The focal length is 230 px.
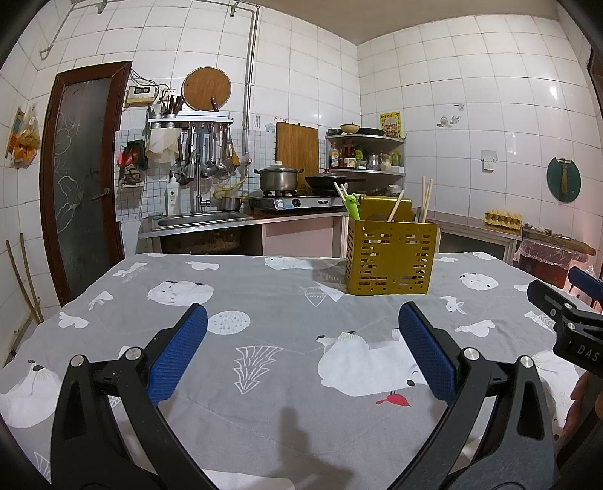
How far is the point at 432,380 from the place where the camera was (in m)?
0.063

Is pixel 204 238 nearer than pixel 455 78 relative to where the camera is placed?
Yes

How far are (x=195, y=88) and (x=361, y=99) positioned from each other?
5.842ft

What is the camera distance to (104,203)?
42.57 inches

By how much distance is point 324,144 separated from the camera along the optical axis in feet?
6.655

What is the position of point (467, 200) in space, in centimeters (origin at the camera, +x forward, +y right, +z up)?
(154.4, 136.2, 32.5)

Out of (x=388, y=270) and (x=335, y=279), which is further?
(x=335, y=279)

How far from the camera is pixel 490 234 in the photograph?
997 mm

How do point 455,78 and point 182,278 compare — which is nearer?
point 182,278

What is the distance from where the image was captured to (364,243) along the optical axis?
1.198 ft

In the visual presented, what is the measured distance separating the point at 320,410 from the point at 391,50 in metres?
2.829

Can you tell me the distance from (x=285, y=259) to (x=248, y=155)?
128.3cm

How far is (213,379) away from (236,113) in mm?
1732

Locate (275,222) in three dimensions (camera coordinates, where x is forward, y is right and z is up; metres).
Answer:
(1.246, -0.140, 0.093)

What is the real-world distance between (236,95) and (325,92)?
3.048 ft

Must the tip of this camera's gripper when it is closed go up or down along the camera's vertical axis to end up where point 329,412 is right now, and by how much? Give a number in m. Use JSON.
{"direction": "down", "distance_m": 0.113}

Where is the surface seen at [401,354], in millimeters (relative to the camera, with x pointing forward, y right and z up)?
(228, 116, -132)

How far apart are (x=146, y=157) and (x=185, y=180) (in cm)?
31.2

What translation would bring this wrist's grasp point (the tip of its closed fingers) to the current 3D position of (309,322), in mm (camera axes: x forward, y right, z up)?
(172, 11, -77)

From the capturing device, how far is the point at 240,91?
1.465 meters

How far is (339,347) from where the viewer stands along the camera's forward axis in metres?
0.251

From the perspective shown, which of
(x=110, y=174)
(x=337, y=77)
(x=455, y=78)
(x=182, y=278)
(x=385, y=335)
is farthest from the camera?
(x=337, y=77)

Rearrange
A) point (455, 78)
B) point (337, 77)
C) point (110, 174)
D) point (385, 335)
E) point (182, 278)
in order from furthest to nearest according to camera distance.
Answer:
point (337, 77) → point (455, 78) → point (110, 174) → point (182, 278) → point (385, 335)

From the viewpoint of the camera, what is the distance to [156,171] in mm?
1259

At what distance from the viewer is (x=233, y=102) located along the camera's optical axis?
145.9 centimetres

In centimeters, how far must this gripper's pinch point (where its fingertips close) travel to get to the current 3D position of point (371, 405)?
13.2

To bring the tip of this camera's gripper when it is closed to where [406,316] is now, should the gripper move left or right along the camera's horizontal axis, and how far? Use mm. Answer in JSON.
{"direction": "right", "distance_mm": 49}
